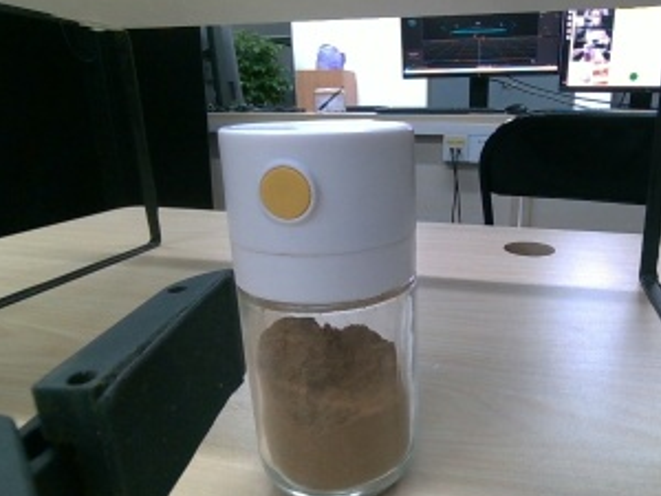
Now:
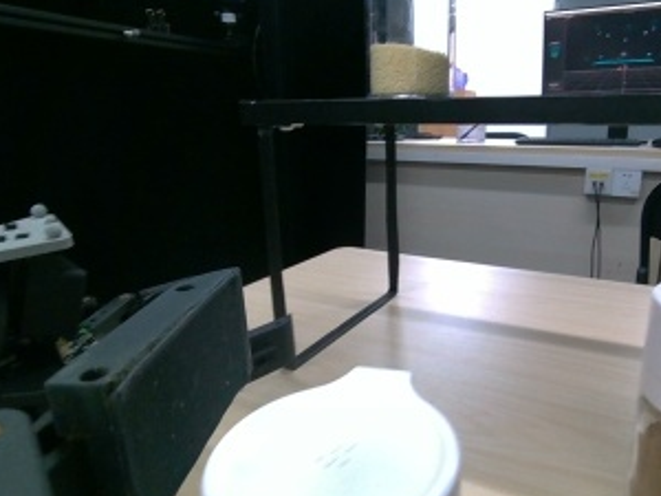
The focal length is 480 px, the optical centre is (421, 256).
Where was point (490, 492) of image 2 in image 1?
hidden
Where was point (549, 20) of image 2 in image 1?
out of view
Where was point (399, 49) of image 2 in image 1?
out of view
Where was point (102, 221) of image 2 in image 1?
out of view
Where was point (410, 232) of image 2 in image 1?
hidden
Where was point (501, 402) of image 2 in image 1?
hidden
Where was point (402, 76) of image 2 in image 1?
out of view
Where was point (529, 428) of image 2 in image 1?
hidden
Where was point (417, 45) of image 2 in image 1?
out of view
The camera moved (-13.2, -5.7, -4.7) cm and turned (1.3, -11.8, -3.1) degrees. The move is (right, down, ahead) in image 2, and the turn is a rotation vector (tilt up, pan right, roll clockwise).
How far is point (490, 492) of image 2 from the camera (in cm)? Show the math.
Match in image 1: hidden, so can't triangulate
Depth by eye ~ 27.2 cm
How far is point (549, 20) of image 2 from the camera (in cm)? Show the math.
Match in image 1: out of view, so can't triangulate
Depth by eye ~ 179.1 cm
